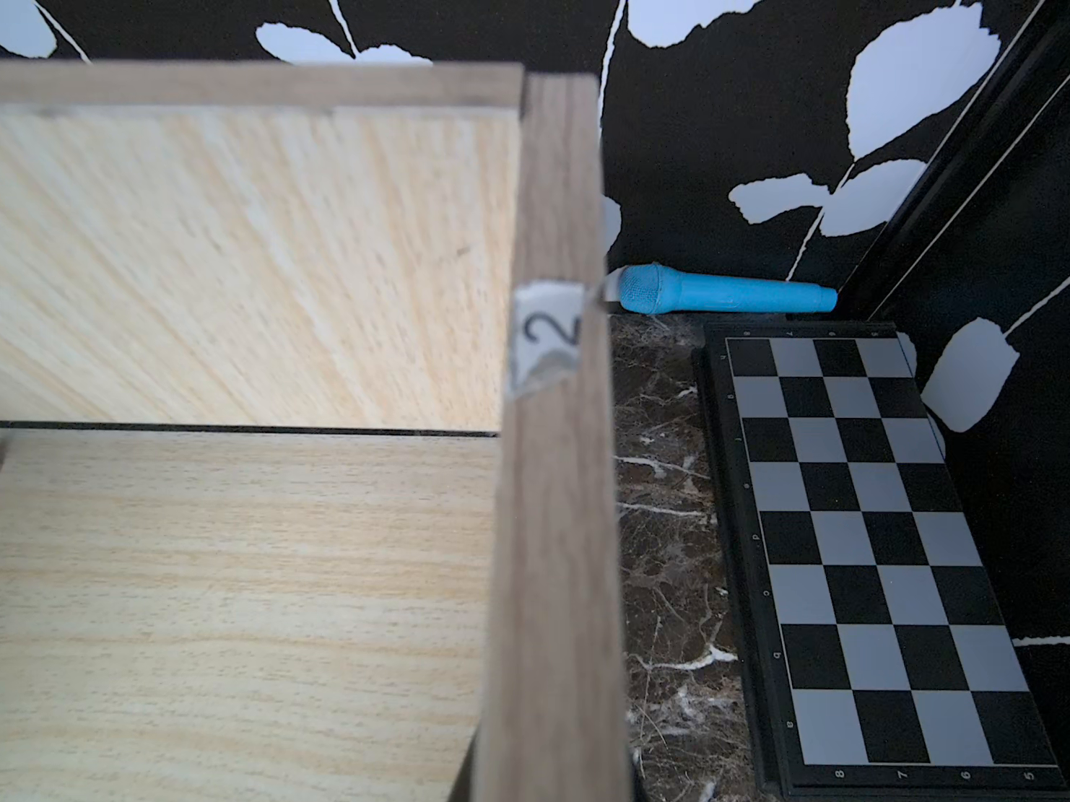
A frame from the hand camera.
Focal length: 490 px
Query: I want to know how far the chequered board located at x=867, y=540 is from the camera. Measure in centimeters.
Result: approximately 36.9 cm
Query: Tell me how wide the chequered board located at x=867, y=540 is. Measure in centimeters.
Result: approximately 18.0 cm
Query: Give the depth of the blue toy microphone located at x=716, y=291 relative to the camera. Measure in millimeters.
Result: approximately 497 mm
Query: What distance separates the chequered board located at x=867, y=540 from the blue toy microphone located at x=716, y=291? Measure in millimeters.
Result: approximately 259 mm
